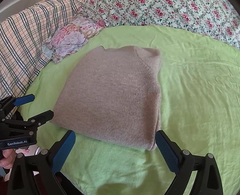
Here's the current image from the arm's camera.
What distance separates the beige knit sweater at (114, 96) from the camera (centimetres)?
The camera is 18.9 cm from the beige knit sweater at (114, 96).
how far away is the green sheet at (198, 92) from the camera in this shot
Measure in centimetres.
Around 19.5 cm.
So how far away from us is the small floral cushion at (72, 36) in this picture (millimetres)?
That's 520 mm.
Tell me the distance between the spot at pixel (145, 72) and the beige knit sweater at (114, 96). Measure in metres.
Somewhere around 0.079 m.
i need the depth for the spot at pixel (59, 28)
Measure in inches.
The depth is 19.8 in.
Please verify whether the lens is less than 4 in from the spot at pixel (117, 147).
no
